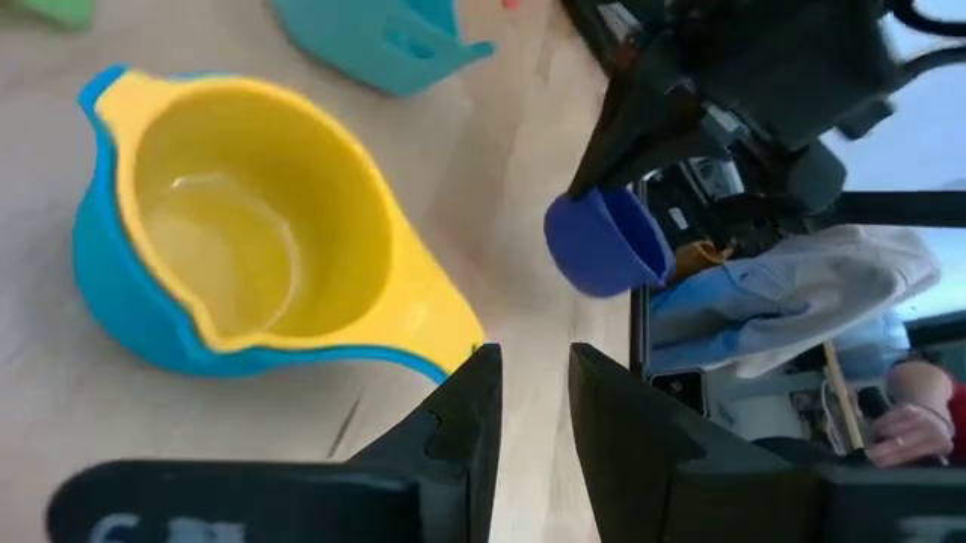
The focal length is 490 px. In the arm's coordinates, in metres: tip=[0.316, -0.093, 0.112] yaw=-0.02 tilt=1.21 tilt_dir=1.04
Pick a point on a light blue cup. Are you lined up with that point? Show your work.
Light blue cup: at (135, 308)
Going straight down, the gripper lands at: (255, 450)
Error right in the image ≈ -0.058 m
Error up in the image ≈ 0.017 m
Image right, in the arm's axes = (cos(yaw), sin(yaw)) = (cos(-0.02), sin(-0.02)) = (1.000, -0.020)
Image up, in the arm's axes = (-sin(yaw), cos(yaw)) = (0.020, 1.000)
Move = error right · image right + error up · image up = -0.058 · (1.000, -0.020) + 0.017 · (0.020, 1.000) = (-0.058, 0.018) m
Target = tip + move = (0.316, -0.093) + (-0.058, 0.018) = (0.258, -0.075) m
Length of the move = √((-0.058)² + 0.018²) = 0.061 m
Lined up (within 0.02 m)? 0.061 ≥ 0.02, so no
